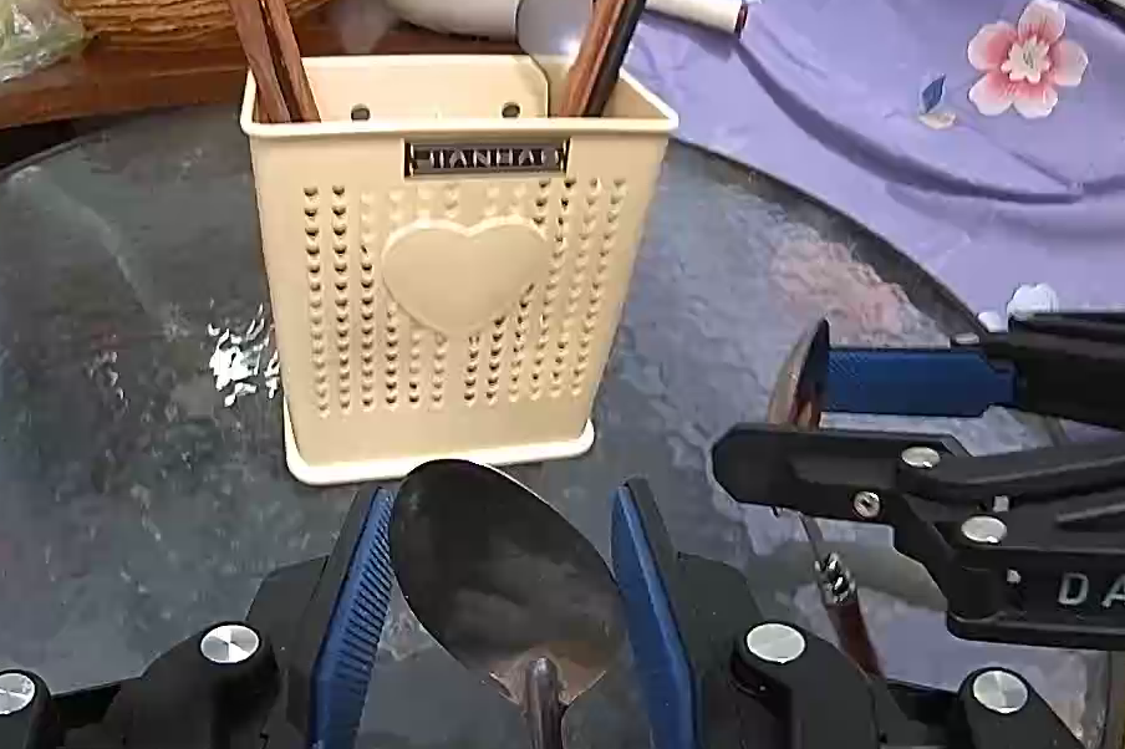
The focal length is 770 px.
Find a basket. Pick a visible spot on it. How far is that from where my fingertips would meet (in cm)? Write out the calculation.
Where the fingertips would meet: at (506, 502), depth ≈ 13.1 cm
Basket: at (449, 238), depth ≈ 25.0 cm
Ahead = object depth − fingertip depth = 25.0 − 13.1 = 11.9 cm
Right of the fingertips ≈ -1.9 cm
Down from the fingertips ≈ -5.6 cm
Straight-line distance = √(ahead² + right² + down²) = √(11.9² + (-1.9)² + (-5.6)²) = 13.3 cm
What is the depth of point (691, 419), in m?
0.362
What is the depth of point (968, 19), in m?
0.798
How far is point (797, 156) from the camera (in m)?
0.820
